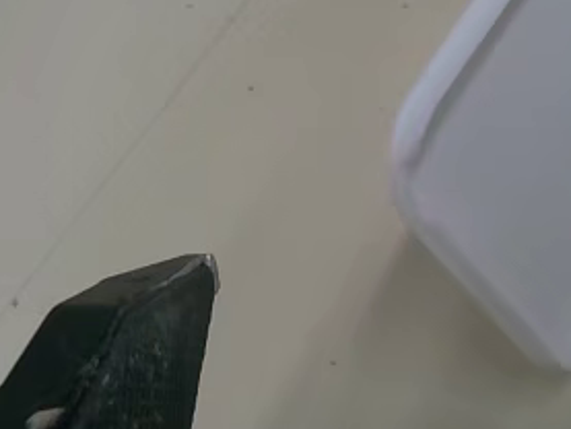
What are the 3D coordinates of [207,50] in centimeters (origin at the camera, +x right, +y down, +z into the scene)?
(-2.8, -6.0, 30.8)

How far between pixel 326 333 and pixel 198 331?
0.142 meters

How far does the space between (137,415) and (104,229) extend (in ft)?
0.694

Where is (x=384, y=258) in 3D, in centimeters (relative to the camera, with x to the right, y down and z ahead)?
(3.0, 1.3, 24.4)

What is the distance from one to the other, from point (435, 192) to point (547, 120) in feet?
0.118

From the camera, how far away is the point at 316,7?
301mm

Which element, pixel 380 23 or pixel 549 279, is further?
pixel 380 23

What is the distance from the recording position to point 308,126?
277 mm

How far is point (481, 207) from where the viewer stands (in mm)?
167

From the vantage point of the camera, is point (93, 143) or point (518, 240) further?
point (93, 143)

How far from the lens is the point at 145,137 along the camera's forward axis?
0.980 ft

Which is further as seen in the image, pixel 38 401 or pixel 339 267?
pixel 339 267

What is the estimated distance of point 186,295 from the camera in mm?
95

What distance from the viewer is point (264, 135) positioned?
0.924 feet

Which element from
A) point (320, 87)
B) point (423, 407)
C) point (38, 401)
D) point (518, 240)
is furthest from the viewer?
point (320, 87)

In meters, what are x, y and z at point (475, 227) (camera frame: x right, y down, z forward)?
(0.039, 0.003, 0.167)

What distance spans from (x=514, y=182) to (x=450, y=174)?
2.1 centimetres

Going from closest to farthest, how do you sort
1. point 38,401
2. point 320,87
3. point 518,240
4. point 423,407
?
point 38,401, point 518,240, point 423,407, point 320,87

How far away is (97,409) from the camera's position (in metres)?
0.071

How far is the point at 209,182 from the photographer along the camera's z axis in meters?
0.280

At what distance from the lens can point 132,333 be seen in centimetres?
7.9

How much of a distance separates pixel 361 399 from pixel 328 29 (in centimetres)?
13.5

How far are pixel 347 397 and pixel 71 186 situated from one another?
0.130 metres
